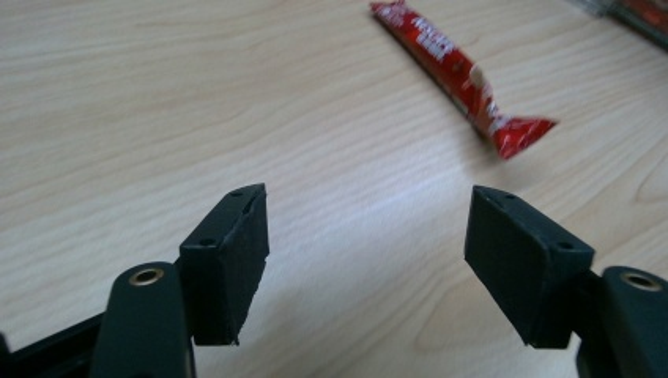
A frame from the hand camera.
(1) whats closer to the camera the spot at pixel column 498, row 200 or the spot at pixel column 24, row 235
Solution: Going with the spot at pixel column 498, row 200.
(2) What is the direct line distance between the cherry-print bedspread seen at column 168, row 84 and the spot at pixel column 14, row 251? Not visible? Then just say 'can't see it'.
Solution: can't see it
